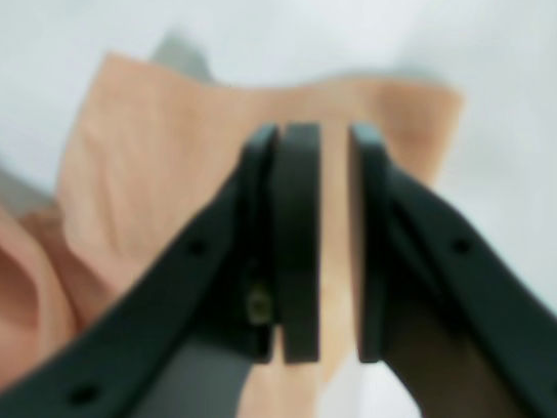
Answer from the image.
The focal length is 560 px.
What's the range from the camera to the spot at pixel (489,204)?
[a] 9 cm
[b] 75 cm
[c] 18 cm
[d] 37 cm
c
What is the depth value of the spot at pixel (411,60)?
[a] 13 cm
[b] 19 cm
b
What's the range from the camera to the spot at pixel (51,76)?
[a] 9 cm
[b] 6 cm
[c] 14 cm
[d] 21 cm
d
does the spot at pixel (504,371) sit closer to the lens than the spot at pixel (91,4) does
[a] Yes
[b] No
a
